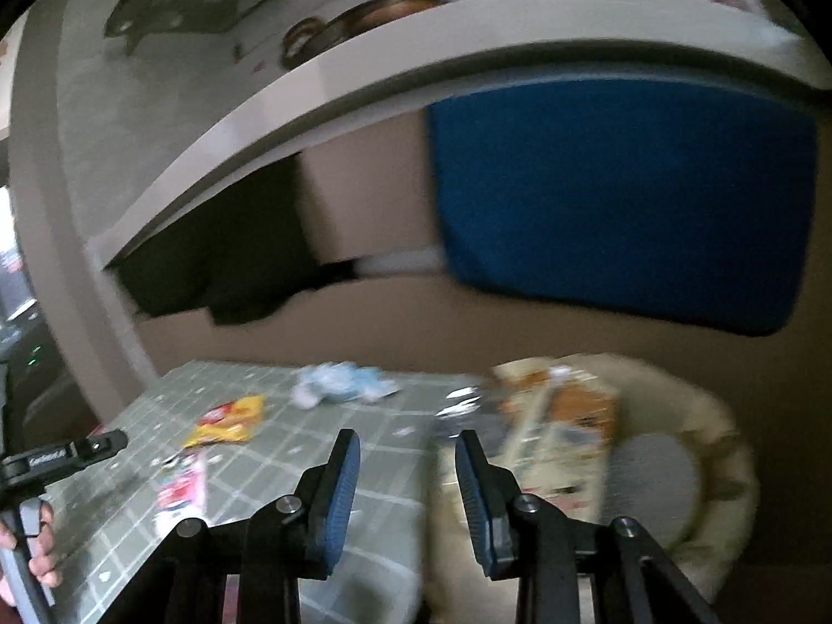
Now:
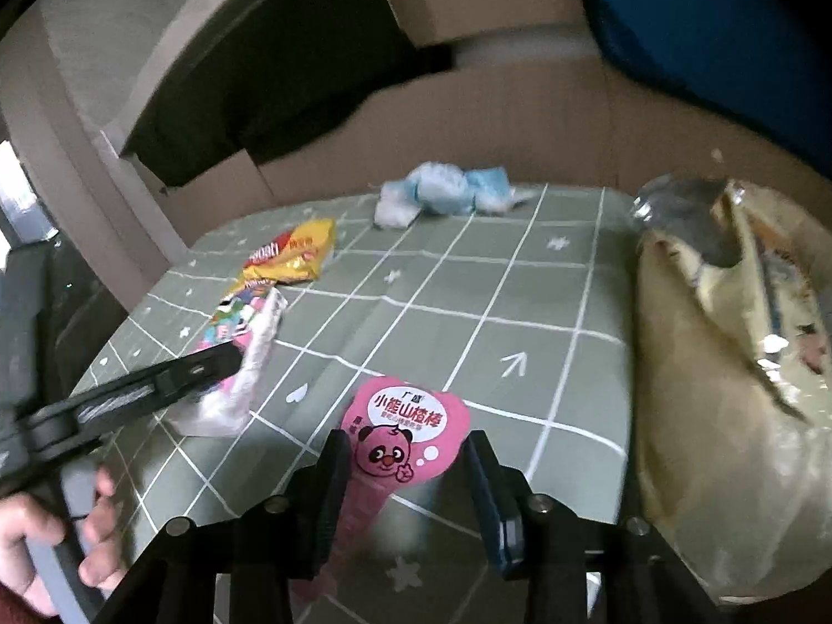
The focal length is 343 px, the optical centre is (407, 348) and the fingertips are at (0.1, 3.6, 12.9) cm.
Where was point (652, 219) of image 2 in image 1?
[460, 416]
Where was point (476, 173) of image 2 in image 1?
[361, 370]
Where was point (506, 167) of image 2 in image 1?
[382, 365]
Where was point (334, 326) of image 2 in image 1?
[254, 481]
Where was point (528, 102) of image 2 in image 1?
[400, 311]
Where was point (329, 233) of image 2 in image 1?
[261, 405]
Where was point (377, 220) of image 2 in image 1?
[292, 401]
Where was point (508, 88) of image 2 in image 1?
[387, 299]
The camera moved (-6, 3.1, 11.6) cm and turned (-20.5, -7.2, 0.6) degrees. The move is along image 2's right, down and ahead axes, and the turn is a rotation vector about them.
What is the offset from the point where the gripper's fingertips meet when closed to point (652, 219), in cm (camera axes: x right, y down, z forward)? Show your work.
Same point in image 1: (460, 416)
Lens distortion: too large to triangulate
Depth by eye ~ 14.3 cm
Right of the camera ~ 13.5 cm
Down from the camera ~ -7.1 cm
From the fingertips = (right, down, depth) - fingertips = (13.5, -7.1, 14.3) - (0.1, 3.6, 12.9) = (13.4, -10.7, 1.4) cm
Would the fingertips close on that exact spot? no
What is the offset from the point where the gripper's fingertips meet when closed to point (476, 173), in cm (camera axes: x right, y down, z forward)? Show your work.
Same point in image 1: (361, 370)
Lens distortion: too large to triangulate
Depth by eye ~ 23.8 cm
Right of the camera ~ 5.3 cm
Down from the camera ~ -13.7 cm
From the fingertips = (right, down, depth) - fingertips = (5.3, -13.7, 23.8) - (0.1, 3.6, 12.9) = (5.2, -17.3, 10.9) cm
Would the fingertips close on that exact spot? no
